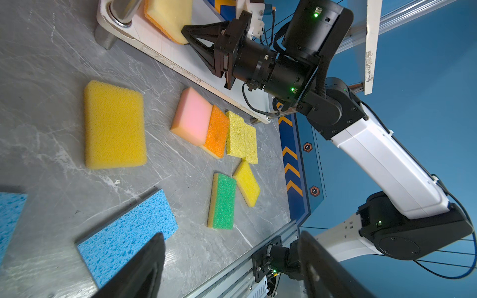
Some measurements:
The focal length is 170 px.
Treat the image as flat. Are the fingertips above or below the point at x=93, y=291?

above

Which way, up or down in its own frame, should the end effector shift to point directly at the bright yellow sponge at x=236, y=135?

down

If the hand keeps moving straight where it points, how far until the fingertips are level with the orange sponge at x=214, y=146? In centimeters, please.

~30.2 cm

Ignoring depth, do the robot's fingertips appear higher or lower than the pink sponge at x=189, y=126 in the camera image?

lower

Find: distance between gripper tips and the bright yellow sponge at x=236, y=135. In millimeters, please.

~407 mm

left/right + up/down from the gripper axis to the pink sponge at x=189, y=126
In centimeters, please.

left 8.2 cm; down 3.1 cm

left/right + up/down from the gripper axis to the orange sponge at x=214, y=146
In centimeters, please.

left 3.9 cm; down 9.4 cm

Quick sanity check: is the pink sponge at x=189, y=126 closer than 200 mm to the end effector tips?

no

